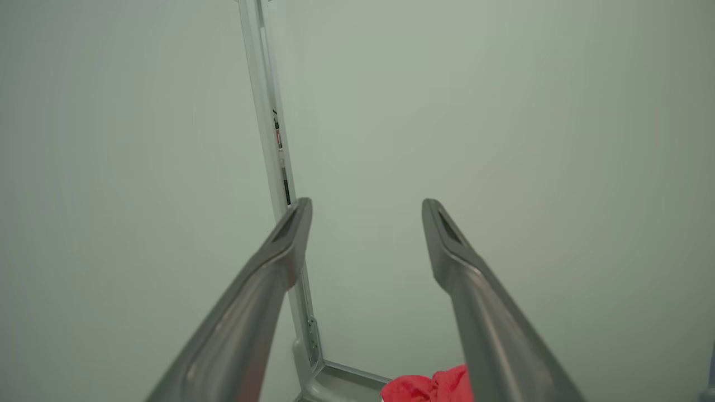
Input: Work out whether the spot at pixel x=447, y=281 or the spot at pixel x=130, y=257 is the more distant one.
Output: the spot at pixel x=130, y=257
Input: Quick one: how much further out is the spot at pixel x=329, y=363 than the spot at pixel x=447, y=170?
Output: 27.0 cm
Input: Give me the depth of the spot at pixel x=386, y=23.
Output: 60.8 cm
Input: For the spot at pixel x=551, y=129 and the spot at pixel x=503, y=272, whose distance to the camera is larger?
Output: the spot at pixel x=503, y=272
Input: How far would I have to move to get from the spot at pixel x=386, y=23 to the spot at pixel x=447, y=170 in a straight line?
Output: 35.8 cm
